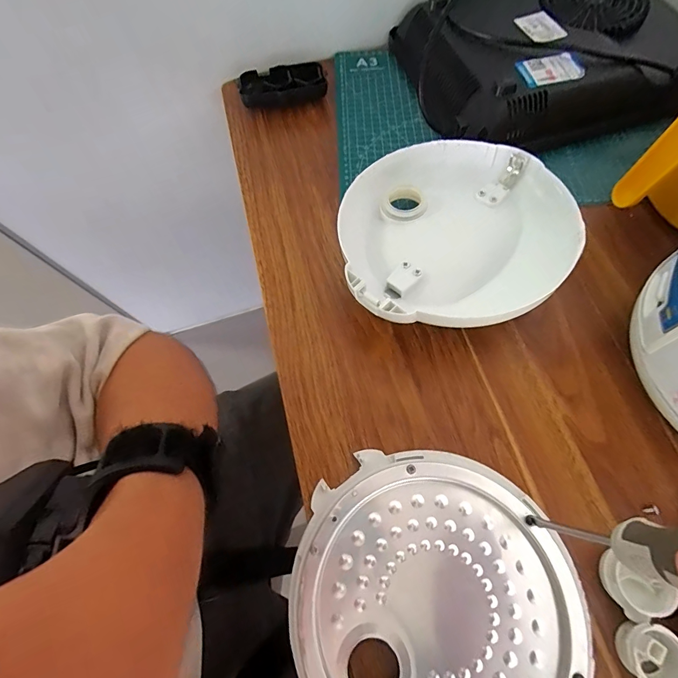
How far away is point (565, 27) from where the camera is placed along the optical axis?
451 mm

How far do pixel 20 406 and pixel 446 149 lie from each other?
40.1 centimetres

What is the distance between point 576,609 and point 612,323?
0.240m

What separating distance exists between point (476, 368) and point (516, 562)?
0.485 feet

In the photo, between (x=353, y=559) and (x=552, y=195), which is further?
(x=552, y=195)

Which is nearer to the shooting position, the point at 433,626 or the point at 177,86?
the point at 433,626

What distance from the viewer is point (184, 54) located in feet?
1.281

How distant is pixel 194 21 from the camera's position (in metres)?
0.347

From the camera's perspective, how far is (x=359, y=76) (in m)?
0.508

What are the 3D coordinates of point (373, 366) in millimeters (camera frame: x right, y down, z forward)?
(31, 25, 343)

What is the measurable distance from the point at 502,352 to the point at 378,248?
147mm

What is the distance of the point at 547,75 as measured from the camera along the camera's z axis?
41.4cm

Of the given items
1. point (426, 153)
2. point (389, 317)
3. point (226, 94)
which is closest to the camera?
point (389, 317)

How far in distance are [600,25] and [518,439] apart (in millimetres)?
503

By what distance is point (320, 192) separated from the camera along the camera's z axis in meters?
0.436

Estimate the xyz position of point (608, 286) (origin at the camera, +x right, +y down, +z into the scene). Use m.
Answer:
(0.262, -0.050, 0.368)

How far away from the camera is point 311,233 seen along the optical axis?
0.411 metres

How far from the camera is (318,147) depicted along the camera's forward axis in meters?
0.460

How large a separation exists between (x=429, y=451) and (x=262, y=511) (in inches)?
10.64

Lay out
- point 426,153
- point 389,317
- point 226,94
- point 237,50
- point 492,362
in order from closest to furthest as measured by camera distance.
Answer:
1. point 389,317
2. point 492,362
3. point 426,153
4. point 237,50
5. point 226,94

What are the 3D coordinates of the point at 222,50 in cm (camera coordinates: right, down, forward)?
(-12.7, -31.6, 41.6)

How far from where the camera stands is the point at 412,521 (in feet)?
0.909

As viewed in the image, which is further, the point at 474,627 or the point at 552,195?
the point at 552,195
